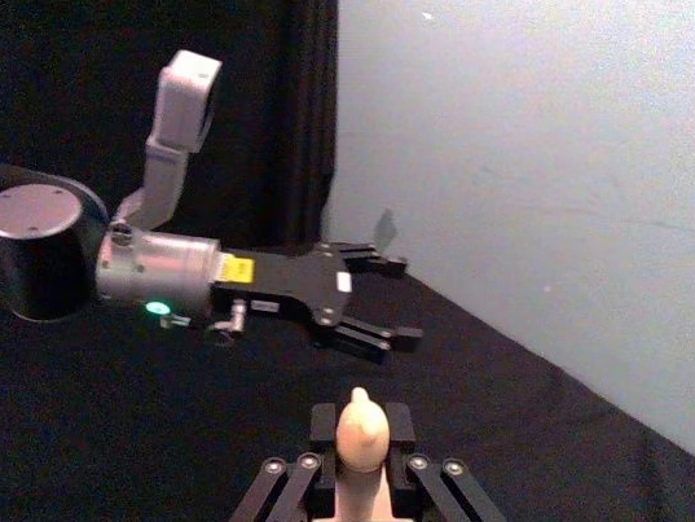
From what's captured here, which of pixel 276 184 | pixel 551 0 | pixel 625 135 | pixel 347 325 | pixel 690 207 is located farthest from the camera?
pixel 276 184

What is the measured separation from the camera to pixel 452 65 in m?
0.67

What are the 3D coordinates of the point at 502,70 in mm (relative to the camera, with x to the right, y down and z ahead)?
(179, -220, 589)

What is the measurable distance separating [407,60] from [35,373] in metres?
0.62

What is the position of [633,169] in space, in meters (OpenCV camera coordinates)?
(0.259, -0.083, 0.463)

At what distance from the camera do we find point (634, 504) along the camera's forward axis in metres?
0.37

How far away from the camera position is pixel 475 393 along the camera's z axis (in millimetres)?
488

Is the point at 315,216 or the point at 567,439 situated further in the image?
the point at 315,216

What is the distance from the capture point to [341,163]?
0.97 metres

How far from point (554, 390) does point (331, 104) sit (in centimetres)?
65.9

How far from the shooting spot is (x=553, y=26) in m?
0.52

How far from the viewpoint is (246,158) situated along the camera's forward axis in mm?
966

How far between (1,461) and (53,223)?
17.5 cm

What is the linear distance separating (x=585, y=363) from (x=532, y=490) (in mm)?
197

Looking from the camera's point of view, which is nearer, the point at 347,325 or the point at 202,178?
the point at 347,325

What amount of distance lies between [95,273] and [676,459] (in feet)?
1.54

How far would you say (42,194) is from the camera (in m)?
0.33

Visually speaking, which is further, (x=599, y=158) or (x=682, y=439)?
(x=599, y=158)

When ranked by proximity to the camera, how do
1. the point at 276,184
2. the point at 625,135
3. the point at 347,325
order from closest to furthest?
the point at 347,325 < the point at 625,135 < the point at 276,184

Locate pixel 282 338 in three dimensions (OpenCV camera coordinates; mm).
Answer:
(-71, 85, 559)

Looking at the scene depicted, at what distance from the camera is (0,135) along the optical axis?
0.79 metres

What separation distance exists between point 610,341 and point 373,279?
346 millimetres

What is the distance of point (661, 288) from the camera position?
17.75 inches
